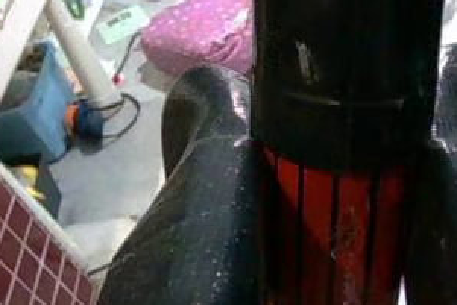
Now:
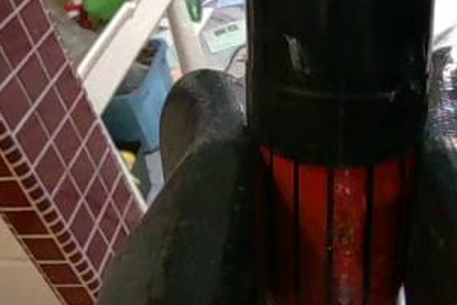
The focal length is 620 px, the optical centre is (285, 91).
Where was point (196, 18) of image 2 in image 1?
[78, 16]
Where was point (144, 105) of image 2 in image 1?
[40, 114]
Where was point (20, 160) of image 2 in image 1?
out of view
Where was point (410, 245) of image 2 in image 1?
on the gripper
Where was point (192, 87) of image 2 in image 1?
on the gripper
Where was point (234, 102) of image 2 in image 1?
on the gripper
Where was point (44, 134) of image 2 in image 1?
out of view
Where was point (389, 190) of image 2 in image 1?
on the gripper
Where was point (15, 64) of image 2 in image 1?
out of view
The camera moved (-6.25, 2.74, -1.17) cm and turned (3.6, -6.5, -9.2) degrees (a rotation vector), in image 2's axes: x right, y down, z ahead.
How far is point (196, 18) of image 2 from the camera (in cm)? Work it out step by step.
Same point in image 1: (78, 16)
Lens distortion: small
With the camera's turn undone = (78, 16) rotated by (-3.6, 6.5, 9.2) degrees = (165, 31)
Parallax in x = 165 - 196 = -31 px
Pixels from centre = 165 - 285 = -120 px
Depth = (focal length * move right - pixels from centre * move ahead) / parallax = (620 * (-6.25) - (-120) * (-1.17)) / (-31) = (-3875 - 140.4) / (-31) = -4015.4 / (-31) = 129.5 cm
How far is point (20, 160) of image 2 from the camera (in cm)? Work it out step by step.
Same point in image 1: out of view, so can't triangulate
Depth by eye ≈ 67.3 cm
